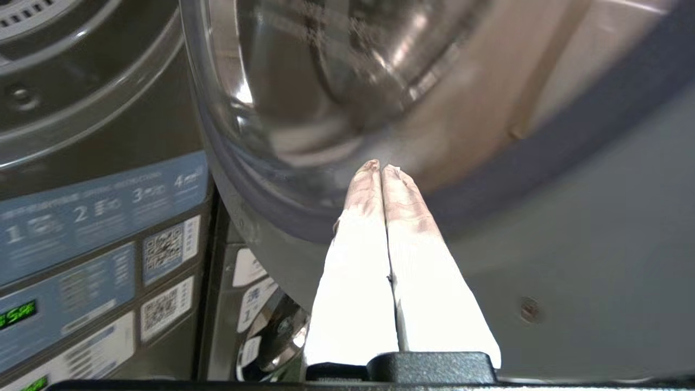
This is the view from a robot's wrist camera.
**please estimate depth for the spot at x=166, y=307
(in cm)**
about 62.7 centimetres

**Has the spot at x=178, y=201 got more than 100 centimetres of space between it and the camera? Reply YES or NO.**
NO

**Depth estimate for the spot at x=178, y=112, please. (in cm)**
about 46.9 centimetres

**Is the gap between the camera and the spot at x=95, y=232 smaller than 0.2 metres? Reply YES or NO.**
NO

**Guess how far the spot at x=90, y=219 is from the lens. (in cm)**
about 41.7 centimetres

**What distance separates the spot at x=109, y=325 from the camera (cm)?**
about 51.9 centimetres

